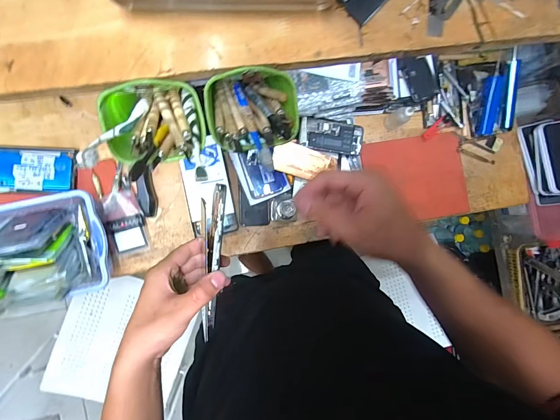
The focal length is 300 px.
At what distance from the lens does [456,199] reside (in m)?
0.753

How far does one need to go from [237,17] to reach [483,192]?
0.721m

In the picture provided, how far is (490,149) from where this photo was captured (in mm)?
753

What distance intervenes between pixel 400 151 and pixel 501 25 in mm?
459

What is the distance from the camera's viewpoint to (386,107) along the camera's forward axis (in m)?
0.714

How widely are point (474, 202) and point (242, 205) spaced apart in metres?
0.571

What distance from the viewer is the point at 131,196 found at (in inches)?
26.17

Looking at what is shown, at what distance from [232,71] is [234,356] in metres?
0.386

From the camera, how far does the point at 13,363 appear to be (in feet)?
4.407

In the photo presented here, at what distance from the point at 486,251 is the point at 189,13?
1257mm

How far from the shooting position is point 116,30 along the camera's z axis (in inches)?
11.84

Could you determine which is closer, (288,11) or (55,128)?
(288,11)

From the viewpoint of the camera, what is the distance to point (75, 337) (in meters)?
0.935

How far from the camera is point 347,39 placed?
0.322m

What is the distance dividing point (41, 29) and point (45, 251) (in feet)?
1.391

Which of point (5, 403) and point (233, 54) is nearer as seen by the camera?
point (233, 54)

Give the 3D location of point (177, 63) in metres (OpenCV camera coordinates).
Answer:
(-0.103, -0.147, 0.305)

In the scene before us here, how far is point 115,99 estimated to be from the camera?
35.3 centimetres

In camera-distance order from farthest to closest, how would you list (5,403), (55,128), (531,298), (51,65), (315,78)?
1. (5,403)
2. (531,298)
3. (55,128)
4. (315,78)
5. (51,65)

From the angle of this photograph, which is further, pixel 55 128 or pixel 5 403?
pixel 5 403

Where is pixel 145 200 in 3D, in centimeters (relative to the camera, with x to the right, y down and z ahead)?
(-28.6, -1.9, 64.8)

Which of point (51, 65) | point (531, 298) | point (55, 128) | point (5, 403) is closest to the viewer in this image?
point (51, 65)

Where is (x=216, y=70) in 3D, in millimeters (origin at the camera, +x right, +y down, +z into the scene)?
(-66, -144, 314)
